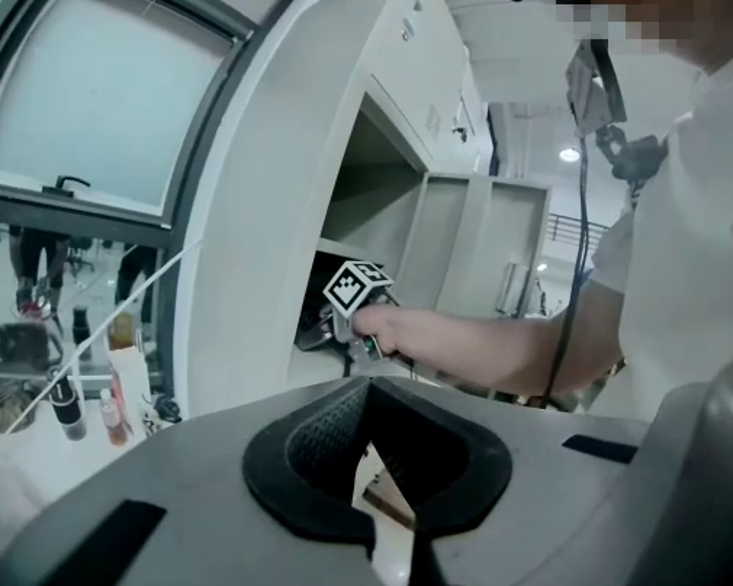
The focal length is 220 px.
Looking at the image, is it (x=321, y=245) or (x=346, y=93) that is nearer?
(x=346, y=93)

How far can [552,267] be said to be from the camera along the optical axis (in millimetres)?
4420

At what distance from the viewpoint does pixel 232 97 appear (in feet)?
1.725

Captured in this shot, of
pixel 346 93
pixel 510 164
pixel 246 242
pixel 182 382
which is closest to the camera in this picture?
pixel 346 93

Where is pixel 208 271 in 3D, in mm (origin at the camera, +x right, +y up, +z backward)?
(-339, 39, -408)

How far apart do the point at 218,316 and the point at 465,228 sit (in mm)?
493

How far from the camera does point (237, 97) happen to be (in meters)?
0.503

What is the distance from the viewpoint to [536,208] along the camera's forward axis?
1.047 ft

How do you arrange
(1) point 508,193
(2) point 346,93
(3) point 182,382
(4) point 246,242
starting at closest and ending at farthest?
(2) point 346,93
(4) point 246,242
(1) point 508,193
(3) point 182,382

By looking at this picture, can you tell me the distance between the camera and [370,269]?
358mm

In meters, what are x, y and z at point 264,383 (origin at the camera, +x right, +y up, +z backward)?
(-0.130, -0.119, -0.261)

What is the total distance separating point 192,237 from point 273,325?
607 millimetres

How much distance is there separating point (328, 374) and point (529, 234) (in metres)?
0.427

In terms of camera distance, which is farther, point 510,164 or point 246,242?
point 510,164

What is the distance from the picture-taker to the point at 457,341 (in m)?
0.268

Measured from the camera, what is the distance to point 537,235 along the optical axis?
1.055 ft

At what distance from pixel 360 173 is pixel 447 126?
0.258 meters

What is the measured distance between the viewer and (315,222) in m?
0.245

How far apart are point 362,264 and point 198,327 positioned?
0.418m

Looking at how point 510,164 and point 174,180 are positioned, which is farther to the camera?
point 510,164

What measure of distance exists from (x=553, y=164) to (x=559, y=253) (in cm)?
212.1

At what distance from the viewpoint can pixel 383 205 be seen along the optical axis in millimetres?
504

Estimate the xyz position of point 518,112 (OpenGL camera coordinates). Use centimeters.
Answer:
(301.0, 342.4, -292.4)
